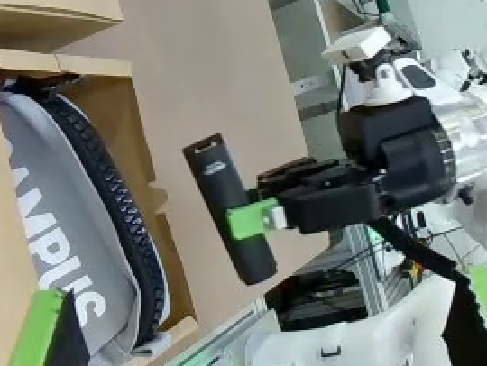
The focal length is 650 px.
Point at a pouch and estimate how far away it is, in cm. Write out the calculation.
Position in the image: (45, 210)
Endpoints: (12, 81), (139, 352)
Size in the image = √((139 - 12)² + (352 - 81)²) = 299 px
True size ≈ 21.3 cm
Distance = focal length × true size / size in the image = 650 × 21.3 / 299 = 46.3 cm
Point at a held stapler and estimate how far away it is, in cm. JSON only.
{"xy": [219, 177], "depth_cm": 47.2}
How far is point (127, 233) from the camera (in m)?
0.434
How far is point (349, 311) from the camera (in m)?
2.335
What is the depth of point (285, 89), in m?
1.212
